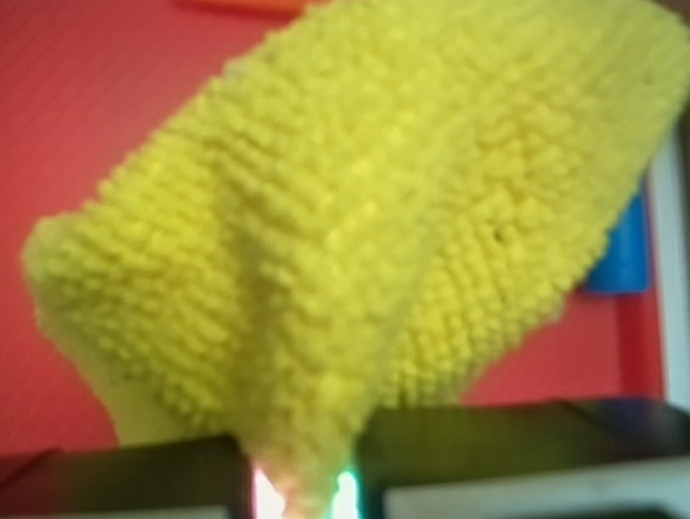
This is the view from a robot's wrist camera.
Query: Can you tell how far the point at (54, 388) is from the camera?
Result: ~21.4 cm
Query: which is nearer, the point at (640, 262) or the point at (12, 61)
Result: the point at (12, 61)
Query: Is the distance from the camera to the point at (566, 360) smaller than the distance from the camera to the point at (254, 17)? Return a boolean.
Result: false
